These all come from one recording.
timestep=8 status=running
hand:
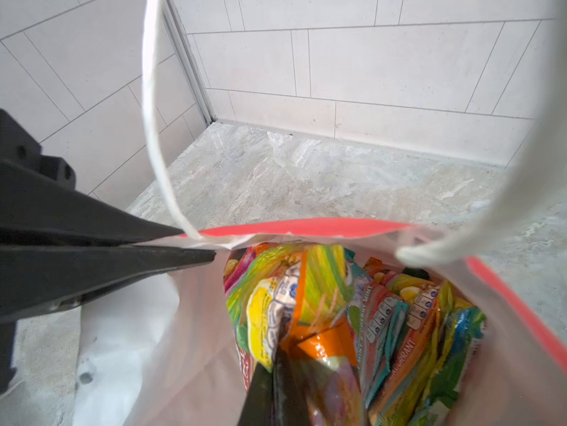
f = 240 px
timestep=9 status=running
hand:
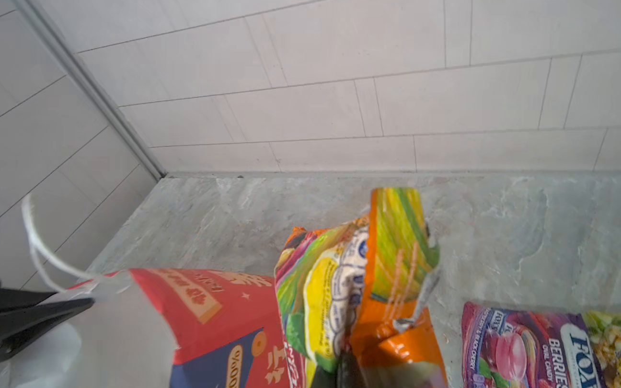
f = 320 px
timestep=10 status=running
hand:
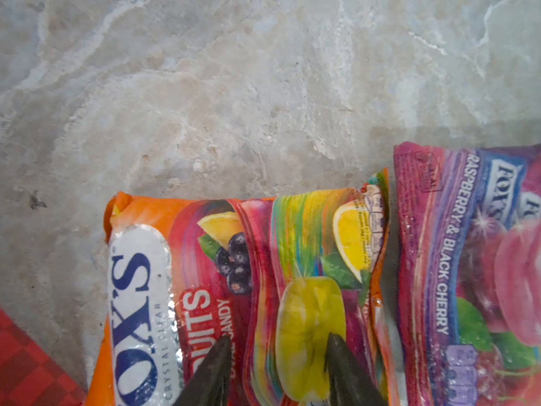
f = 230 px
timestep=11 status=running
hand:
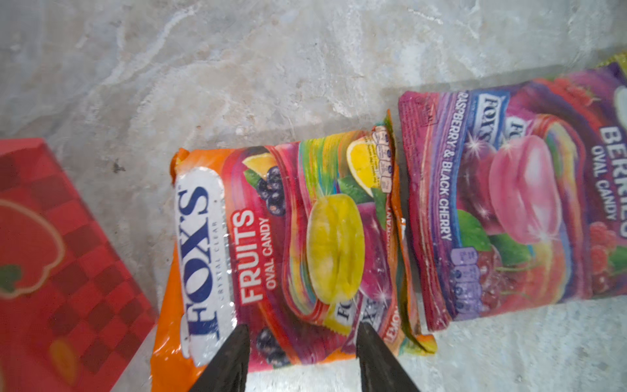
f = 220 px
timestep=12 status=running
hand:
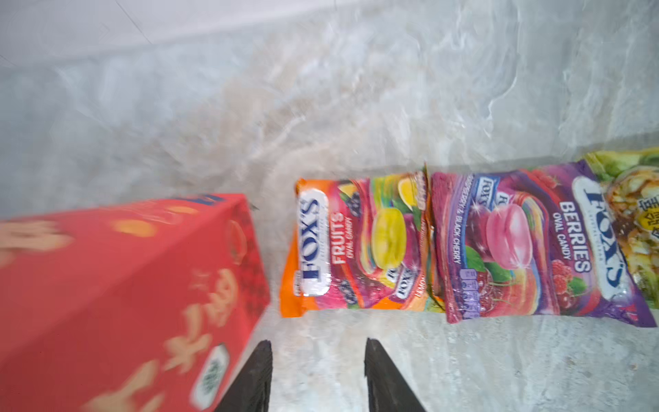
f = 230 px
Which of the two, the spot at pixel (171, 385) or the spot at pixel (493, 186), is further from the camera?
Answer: spot at pixel (493, 186)
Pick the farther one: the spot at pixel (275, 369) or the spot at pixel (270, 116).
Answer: spot at pixel (270, 116)
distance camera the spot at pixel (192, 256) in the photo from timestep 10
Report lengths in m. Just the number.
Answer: 0.093
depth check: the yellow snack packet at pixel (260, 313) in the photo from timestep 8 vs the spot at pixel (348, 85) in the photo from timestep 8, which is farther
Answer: spot at pixel (348, 85) in the photo from timestep 8
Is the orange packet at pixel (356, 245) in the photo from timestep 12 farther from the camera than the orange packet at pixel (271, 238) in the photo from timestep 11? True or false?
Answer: True.
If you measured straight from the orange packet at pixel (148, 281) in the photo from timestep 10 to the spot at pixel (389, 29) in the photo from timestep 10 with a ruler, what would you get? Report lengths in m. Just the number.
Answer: 0.187
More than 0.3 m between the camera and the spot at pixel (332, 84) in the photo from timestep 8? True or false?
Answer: True.
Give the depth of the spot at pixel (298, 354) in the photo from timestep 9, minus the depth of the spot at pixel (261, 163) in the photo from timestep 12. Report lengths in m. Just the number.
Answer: -0.193
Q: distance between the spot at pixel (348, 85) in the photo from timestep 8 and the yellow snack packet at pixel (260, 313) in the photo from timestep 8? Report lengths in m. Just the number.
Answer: 0.528
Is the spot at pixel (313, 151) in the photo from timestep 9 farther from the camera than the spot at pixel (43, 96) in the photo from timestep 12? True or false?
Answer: True.
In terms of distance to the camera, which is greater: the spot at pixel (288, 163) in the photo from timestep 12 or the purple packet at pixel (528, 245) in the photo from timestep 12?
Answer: spot at pixel (288, 163) in the photo from timestep 12
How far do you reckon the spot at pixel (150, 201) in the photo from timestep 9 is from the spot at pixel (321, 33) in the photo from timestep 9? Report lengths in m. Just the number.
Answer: 0.601
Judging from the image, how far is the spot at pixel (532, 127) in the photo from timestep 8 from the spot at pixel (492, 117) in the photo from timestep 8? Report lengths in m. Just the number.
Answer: 0.056
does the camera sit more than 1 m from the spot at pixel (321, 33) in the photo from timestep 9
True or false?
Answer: False.
